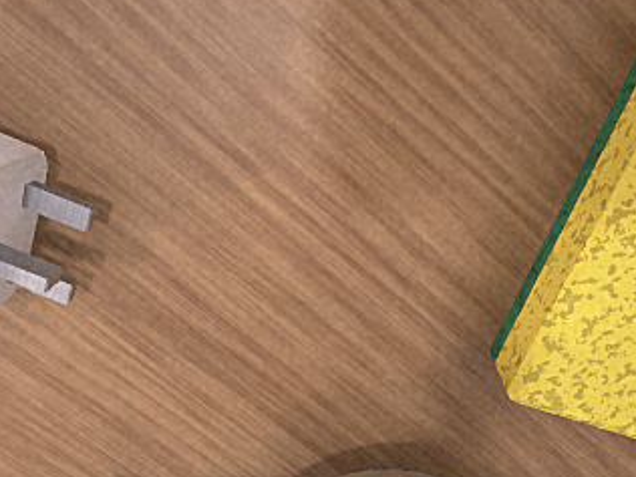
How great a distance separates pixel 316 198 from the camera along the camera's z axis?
0.165 metres

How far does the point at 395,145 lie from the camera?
6.32 inches

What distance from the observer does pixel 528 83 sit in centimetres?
15.5

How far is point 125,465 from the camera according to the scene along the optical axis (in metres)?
0.195

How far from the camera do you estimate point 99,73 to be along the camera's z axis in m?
0.159

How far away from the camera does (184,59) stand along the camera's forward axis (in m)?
0.157

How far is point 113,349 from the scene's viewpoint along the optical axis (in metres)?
0.182

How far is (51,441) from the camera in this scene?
0.635 ft
